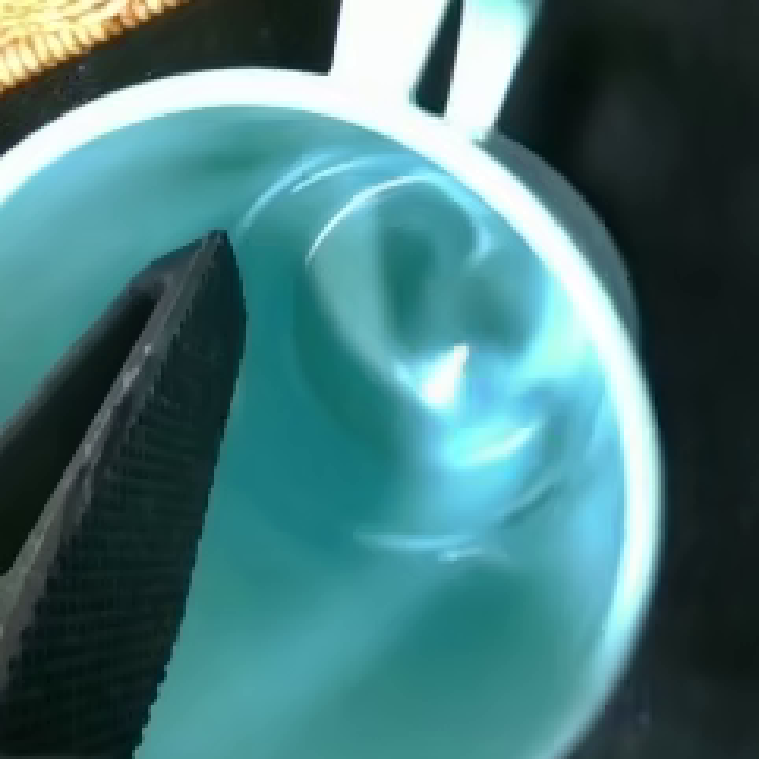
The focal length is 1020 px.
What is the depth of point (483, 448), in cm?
18.1
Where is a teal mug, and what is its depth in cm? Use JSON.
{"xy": [433, 524], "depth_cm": 17.7}
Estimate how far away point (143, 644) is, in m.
0.091
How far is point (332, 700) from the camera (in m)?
0.129
